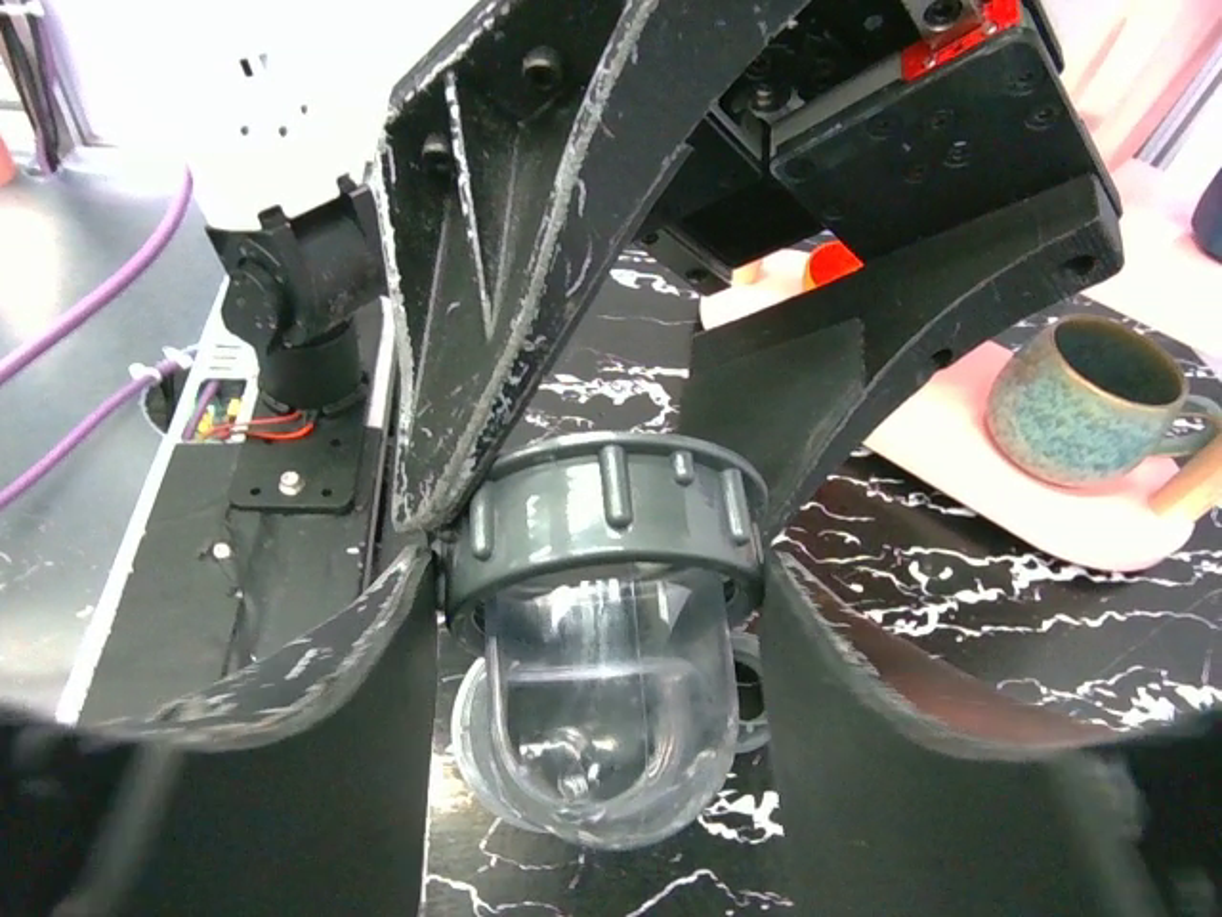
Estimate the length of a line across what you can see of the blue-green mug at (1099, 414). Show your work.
Physical size: about 10.3 cm
Edges: (1015, 354), (1151, 452)
Apparent size = sqrt((1151 - 1015)^2 + (452 - 354)^2) = 168 px
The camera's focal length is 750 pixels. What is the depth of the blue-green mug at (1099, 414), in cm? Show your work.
Distance from the camera = focal length * physical size / apparent size = 750 * 10.3 / 168 = 46.0 cm
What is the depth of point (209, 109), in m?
0.334
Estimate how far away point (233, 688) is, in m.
0.080
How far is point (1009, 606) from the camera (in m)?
0.479
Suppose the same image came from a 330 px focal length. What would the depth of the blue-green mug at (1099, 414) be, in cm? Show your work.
Distance from the camera = focal length * physical size / apparent size = 330 * 10.3 / 168 = 20.2 cm
